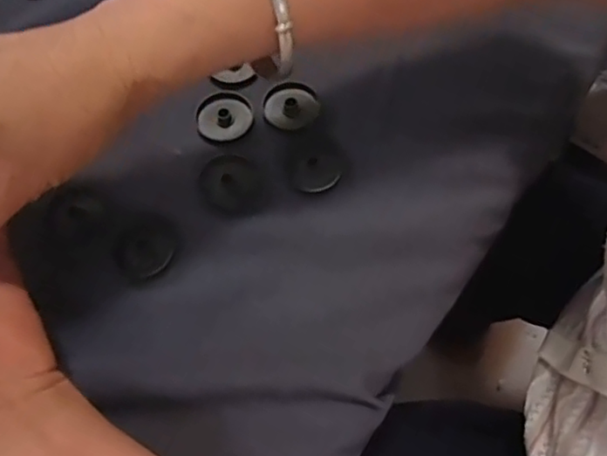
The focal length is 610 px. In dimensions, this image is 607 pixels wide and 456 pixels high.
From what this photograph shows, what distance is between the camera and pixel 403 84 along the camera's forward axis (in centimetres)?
35.0

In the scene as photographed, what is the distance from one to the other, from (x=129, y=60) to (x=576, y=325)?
0.298 metres

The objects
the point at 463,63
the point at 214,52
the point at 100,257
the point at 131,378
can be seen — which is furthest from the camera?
the point at 463,63

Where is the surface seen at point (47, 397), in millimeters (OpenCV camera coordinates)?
(-104, 69, 250)

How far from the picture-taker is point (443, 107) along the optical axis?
34.6 centimetres

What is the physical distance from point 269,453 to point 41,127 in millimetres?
174

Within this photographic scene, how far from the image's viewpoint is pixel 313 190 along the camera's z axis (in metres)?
0.331

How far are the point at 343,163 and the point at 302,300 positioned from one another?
80 millimetres

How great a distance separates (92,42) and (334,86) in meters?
0.152

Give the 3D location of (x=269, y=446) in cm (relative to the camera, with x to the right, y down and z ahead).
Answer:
(-1.6, 10.3, 28.6)

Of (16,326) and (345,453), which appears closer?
(16,326)

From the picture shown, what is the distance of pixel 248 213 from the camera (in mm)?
329

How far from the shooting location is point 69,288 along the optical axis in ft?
1.012

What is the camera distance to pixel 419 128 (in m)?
0.341

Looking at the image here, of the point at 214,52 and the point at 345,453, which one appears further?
the point at 345,453

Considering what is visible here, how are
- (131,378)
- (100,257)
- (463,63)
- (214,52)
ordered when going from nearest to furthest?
1. (214,52)
2. (131,378)
3. (100,257)
4. (463,63)

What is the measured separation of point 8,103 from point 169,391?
0.143m

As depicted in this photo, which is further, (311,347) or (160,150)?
(160,150)

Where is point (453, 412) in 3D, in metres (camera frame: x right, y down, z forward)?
(0.094, 0.115, 0.375)

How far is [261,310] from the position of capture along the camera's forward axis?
30.9 cm

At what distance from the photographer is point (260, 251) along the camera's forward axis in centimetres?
32.2

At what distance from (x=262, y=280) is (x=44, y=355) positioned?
107mm

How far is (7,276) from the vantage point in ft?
0.947
